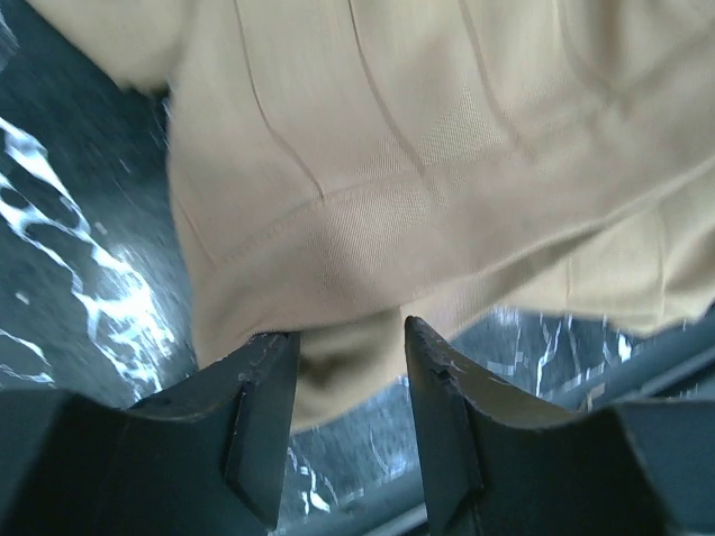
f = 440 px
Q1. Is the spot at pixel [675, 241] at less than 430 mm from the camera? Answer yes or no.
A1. yes

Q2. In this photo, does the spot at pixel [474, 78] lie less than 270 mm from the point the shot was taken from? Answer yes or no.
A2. yes

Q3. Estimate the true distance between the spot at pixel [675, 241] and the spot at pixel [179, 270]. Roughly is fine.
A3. 223 mm

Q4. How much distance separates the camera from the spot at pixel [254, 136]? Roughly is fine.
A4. 155 mm

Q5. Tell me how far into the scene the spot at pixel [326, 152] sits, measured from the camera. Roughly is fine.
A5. 156 mm

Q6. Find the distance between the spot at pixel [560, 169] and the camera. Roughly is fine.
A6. 166 mm

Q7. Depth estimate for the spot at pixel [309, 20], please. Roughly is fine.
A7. 149 mm

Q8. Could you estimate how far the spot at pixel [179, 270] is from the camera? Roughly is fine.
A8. 183 mm

